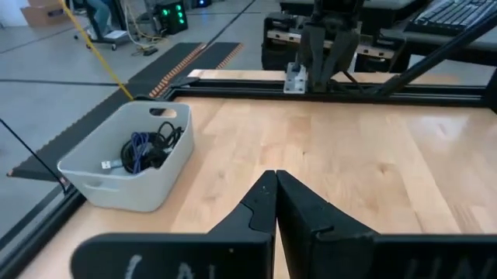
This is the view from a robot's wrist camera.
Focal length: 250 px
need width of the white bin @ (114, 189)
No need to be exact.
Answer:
21 centimeters.
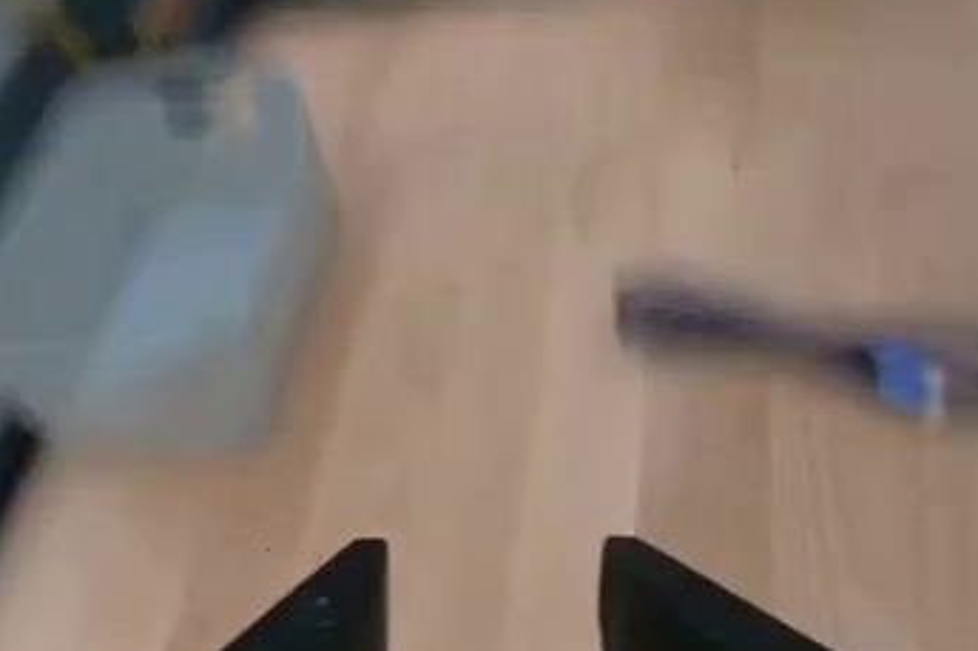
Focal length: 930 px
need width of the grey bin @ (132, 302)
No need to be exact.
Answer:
17 centimeters.
